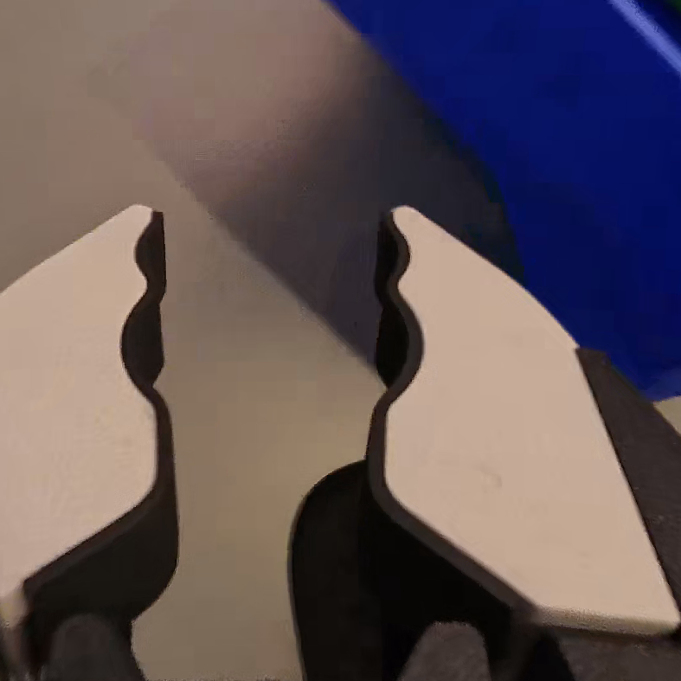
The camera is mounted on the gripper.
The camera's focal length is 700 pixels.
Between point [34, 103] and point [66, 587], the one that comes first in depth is point [66, 587].
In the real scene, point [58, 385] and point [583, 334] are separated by 0.259 m, point to point.
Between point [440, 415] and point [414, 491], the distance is 0.012 m.
